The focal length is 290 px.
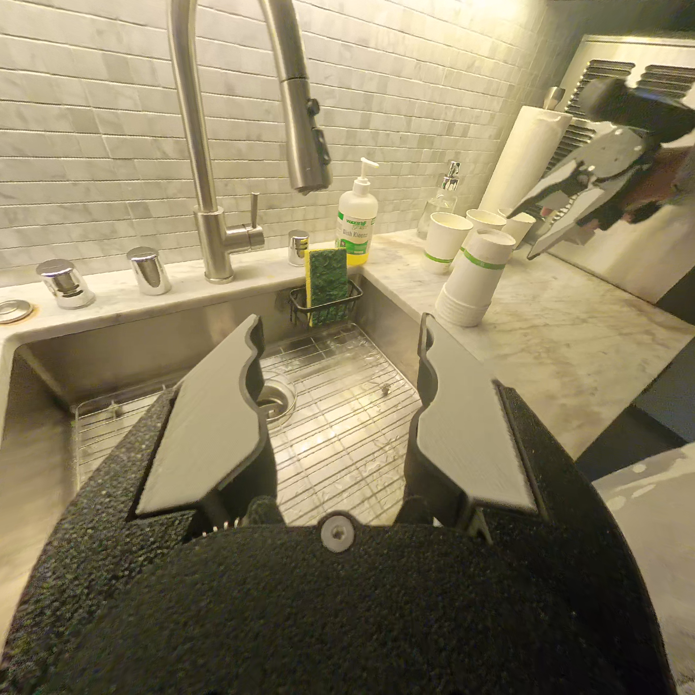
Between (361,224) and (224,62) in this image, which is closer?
(224,62)

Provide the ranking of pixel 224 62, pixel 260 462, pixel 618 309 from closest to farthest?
pixel 260 462, pixel 224 62, pixel 618 309

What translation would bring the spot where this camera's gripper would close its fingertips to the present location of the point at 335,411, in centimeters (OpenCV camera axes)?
(-2.4, 14.0, 41.7)

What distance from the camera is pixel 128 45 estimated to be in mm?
356

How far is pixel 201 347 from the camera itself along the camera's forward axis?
0.556 meters

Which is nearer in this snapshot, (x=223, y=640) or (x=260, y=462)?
(x=223, y=640)

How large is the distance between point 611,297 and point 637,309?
0.056 meters

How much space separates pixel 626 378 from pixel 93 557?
2.205ft

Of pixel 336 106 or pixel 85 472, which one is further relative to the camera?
pixel 336 106

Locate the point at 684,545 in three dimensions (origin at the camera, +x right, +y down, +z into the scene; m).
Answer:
(0.184, 0.108, 0.159)

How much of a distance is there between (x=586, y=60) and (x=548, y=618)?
1075 mm

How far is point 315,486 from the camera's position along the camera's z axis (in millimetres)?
462

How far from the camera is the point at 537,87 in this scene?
0.751 m

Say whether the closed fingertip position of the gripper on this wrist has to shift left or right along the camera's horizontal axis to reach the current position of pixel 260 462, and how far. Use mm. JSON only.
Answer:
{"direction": "left", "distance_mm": 21}

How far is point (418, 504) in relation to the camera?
60mm

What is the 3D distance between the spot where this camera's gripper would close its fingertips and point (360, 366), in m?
0.513

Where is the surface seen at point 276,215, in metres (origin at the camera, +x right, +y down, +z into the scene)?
(-0.146, -0.269, 0.594)

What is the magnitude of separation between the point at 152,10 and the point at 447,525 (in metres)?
0.586

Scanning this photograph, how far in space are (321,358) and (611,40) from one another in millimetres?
933

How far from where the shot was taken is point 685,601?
5.59 inches

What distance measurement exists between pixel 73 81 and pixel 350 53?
0.398m

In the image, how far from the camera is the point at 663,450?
4.853ft

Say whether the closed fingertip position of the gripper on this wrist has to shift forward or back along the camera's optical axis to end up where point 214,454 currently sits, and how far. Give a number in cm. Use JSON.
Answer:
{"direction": "back", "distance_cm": 8.3}

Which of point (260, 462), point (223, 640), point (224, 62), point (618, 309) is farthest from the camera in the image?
point (618, 309)

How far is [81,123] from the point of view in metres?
0.375

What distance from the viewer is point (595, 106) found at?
0.302 meters

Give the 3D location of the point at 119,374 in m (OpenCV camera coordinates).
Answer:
(-0.389, 0.047, 0.499)
